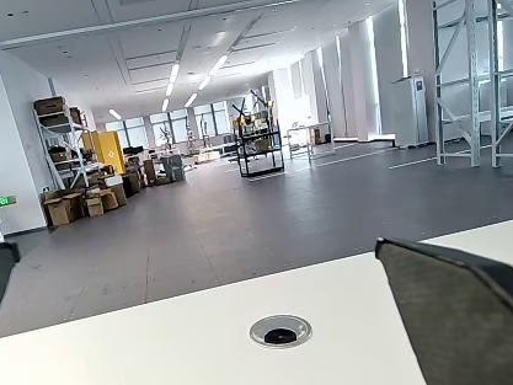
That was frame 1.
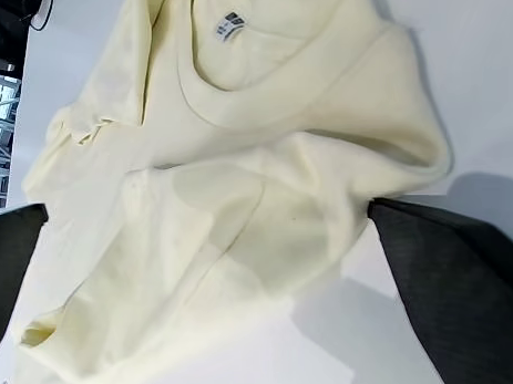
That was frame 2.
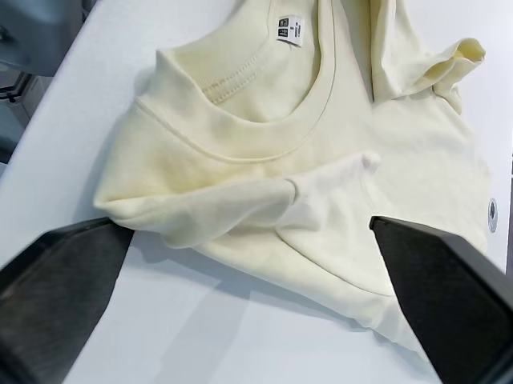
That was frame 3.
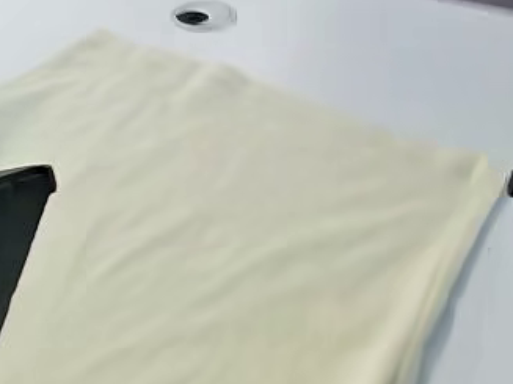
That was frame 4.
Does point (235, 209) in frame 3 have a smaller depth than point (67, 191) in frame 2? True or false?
True
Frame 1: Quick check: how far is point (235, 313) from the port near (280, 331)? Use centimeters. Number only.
7.7
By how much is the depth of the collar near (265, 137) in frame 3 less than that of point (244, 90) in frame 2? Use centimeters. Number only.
3.3
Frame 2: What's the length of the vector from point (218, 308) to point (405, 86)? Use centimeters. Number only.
9.0
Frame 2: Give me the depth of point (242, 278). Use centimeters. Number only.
11.3
